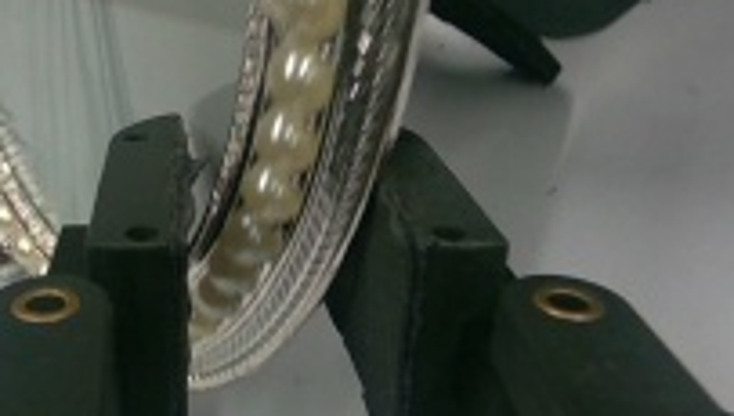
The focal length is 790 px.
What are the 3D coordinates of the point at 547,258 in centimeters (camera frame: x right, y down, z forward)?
(3.4, 1.0, 16.3)

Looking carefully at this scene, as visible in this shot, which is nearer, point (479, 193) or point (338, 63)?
point (338, 63)

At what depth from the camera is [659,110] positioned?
183mm

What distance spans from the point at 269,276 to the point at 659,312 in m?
0.087

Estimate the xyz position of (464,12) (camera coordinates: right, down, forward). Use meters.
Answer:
(0.019, -0.040, 0.167)

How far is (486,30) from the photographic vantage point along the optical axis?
6.75 inches

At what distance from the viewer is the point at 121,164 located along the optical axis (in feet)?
0.312

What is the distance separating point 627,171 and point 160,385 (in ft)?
0.397

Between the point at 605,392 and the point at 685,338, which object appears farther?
the point at 685,338

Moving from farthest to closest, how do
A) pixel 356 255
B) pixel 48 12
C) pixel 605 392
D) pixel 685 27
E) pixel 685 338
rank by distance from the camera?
pixel 685 27, pixel 685 338, pixel 48 12, pixel 356 255, pixel 605 392

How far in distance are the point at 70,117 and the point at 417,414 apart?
88mm

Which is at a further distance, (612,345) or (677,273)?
(677,273)

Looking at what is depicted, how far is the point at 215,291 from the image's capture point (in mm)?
101

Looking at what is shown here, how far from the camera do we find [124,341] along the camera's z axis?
80 millimetres

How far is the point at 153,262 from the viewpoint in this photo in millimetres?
78

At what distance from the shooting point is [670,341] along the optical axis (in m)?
0.152

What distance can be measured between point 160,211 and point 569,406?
0.149 feet

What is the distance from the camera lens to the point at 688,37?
0.638ft

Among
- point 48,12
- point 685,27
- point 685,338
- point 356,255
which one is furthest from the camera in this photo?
point 685,27

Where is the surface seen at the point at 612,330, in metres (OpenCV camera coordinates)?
(0.022, 0.011, 0.077)

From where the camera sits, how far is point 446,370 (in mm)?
86
